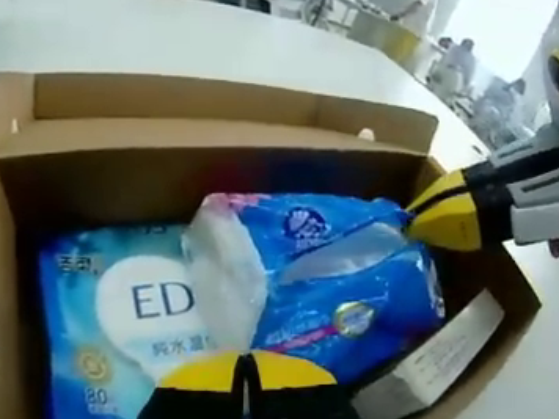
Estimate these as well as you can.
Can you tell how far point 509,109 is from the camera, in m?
2.783 m
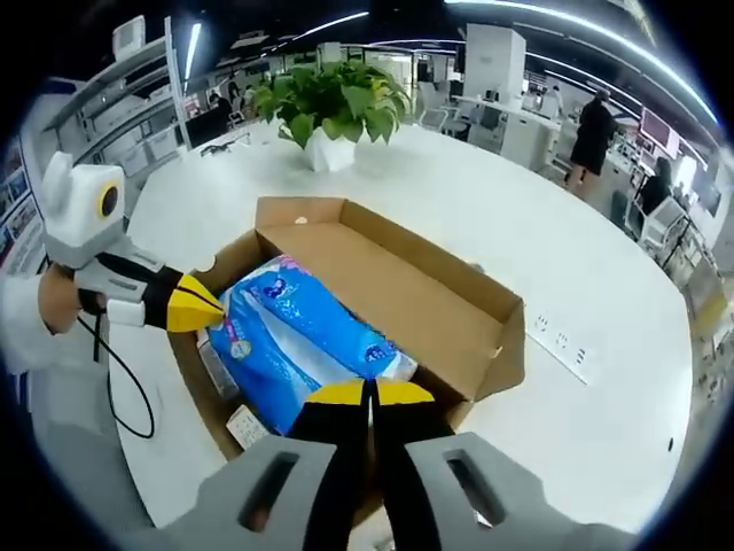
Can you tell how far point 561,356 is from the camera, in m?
0.230 m
